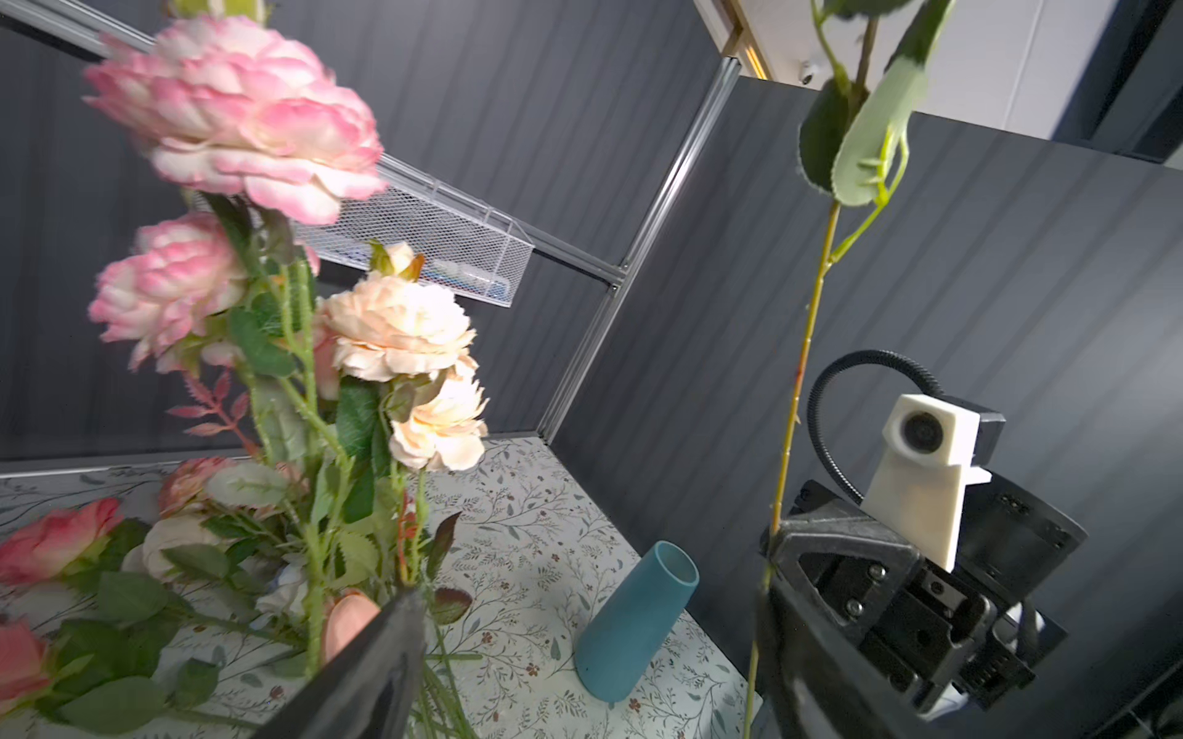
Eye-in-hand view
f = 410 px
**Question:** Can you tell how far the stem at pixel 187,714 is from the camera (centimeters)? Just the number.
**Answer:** 37.5

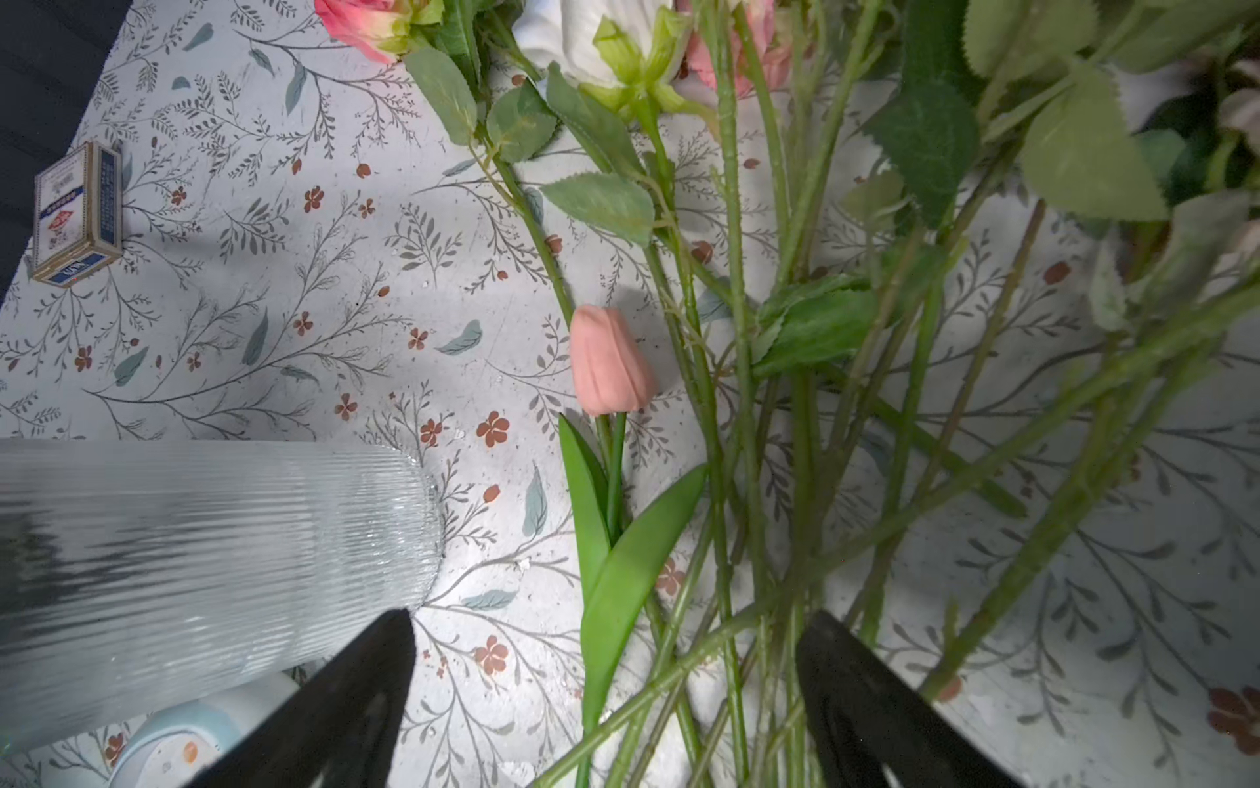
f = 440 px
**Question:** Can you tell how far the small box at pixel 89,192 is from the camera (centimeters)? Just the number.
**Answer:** 31.8

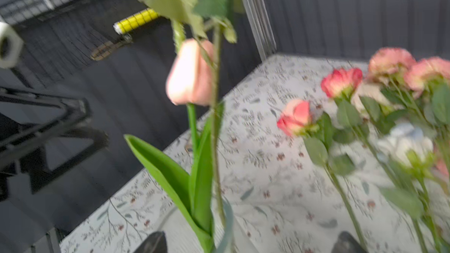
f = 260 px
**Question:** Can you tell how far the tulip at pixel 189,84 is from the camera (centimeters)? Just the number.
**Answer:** 16.3

